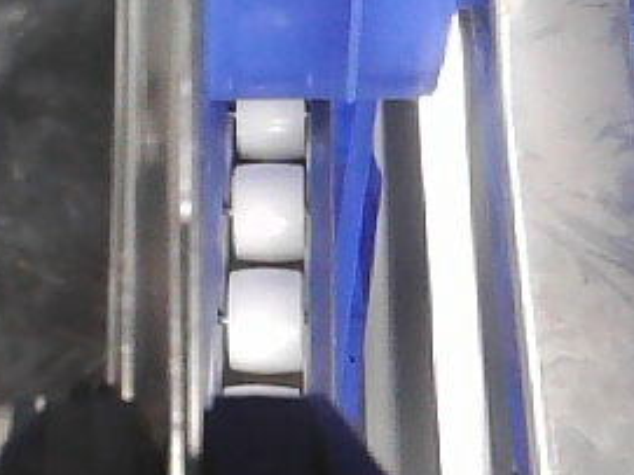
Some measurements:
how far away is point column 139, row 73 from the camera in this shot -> 16.7cm
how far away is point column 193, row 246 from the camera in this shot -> 13.8cm
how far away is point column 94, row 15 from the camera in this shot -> 17.6cm
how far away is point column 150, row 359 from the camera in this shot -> 13.3cm
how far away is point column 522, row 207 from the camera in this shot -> 31.7cm
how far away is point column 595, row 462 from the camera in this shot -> 28.6cm
